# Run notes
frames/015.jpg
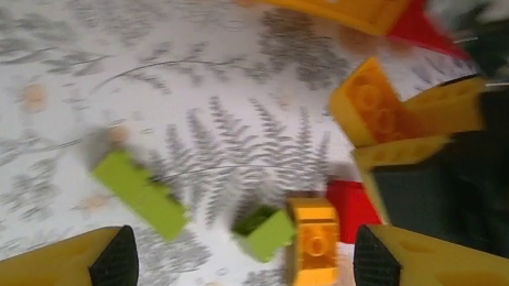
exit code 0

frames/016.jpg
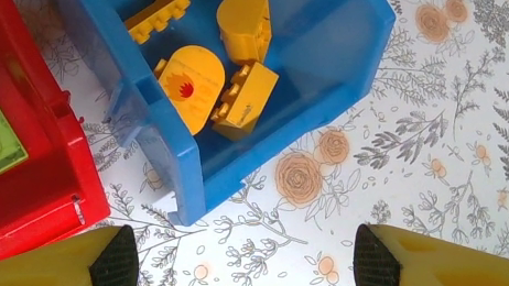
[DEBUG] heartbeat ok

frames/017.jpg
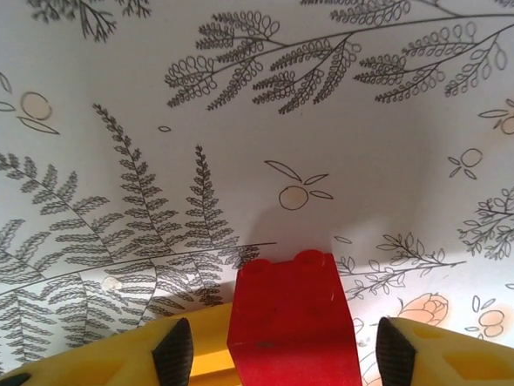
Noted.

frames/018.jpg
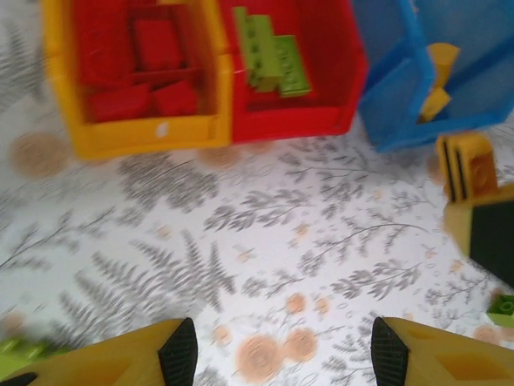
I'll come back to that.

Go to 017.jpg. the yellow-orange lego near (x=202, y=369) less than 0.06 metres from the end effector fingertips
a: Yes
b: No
a: Yes

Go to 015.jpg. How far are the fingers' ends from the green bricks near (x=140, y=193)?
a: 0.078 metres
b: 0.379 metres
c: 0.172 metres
c: 0.172 metres

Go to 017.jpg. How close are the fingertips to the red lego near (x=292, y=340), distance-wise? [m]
0.012 metres

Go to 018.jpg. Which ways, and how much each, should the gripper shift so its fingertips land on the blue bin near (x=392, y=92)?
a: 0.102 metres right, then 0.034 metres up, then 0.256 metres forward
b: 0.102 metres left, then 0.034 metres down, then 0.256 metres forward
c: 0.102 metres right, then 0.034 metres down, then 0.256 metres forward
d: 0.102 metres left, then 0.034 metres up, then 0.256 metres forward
a: 0.102 metres right, then 0.034 metres up, then 0.256 metres forward

